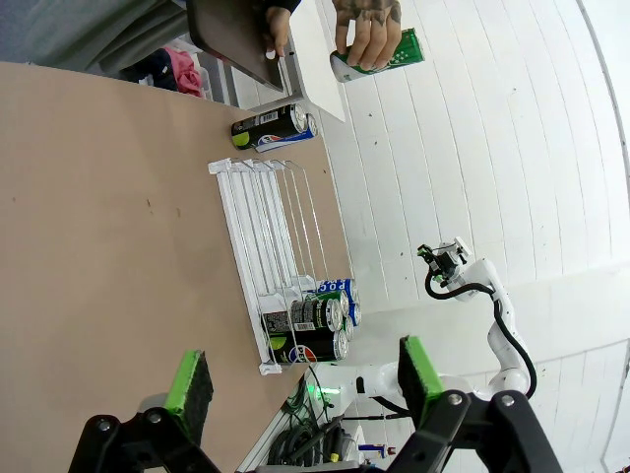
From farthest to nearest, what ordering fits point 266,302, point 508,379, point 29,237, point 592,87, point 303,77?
point 592,87 → point 303,77 → point 508,379 → point 266,302 → point 29,237

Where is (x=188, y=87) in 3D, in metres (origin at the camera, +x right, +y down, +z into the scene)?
(-0.639, -0.787, 1.645)

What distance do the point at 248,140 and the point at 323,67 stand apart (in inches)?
39.70

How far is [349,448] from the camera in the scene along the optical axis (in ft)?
3.940

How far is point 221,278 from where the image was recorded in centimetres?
54.9

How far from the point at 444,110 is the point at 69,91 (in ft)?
6.737

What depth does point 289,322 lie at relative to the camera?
22.91 inches

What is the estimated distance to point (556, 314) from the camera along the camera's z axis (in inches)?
73.14

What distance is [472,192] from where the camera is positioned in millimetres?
1968

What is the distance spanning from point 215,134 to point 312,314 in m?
0.352

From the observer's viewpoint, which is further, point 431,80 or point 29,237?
point 431,80

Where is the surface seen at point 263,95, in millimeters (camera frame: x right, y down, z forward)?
(-327, -961, 2218)

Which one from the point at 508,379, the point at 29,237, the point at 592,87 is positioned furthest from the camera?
the point at 592,87

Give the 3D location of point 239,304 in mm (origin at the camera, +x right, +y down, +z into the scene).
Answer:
(-122, 107, 583)

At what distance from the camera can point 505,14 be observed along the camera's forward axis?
5.573 feet

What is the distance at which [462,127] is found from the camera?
194.0 centimetres

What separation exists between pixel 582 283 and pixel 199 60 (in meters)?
2.842

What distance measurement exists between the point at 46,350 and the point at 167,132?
33.9cm

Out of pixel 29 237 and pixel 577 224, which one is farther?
pixel 577 224

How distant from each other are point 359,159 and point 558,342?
69.99 inches

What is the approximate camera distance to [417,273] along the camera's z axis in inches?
83.40

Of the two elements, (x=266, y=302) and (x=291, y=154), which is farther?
(x=291, y=154)

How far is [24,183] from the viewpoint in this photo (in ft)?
0.840
